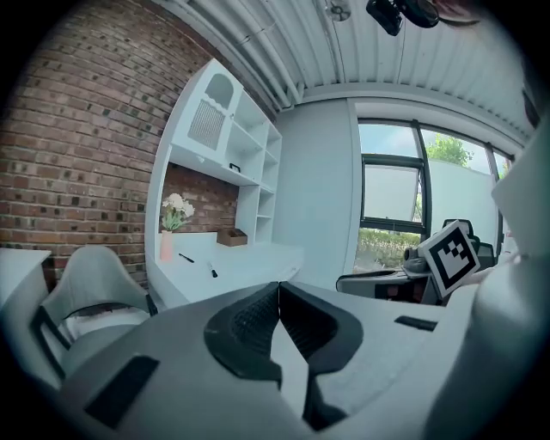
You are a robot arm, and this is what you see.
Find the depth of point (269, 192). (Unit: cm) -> 128.8 cm
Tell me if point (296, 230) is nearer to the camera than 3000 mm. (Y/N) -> Y
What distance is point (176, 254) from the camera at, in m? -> 0.564 m
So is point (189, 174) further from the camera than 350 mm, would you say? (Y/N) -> Y
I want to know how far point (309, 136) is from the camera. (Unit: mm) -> 1497 mm
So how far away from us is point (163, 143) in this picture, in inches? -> 18.3 in
